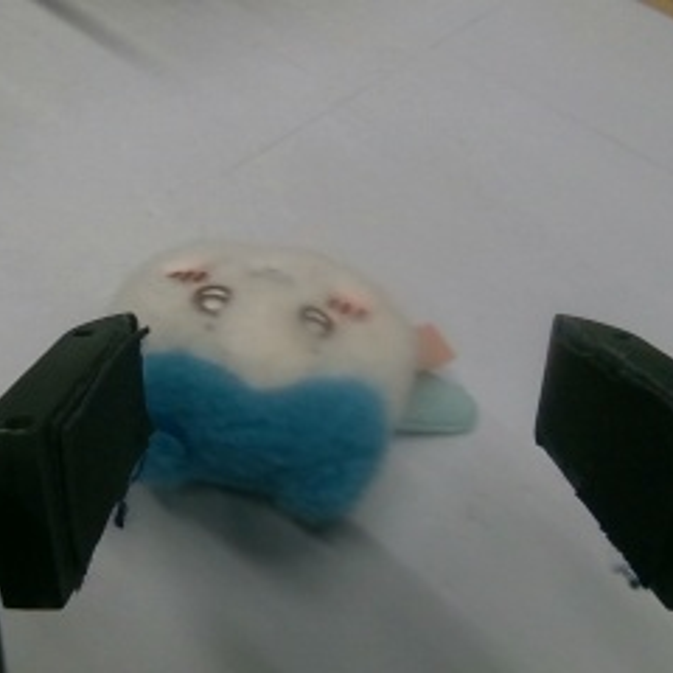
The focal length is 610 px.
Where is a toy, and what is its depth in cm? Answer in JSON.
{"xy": [273, 382], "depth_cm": 11.2}
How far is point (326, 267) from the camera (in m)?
0.13
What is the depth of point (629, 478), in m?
0.08
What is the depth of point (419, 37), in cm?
26.6
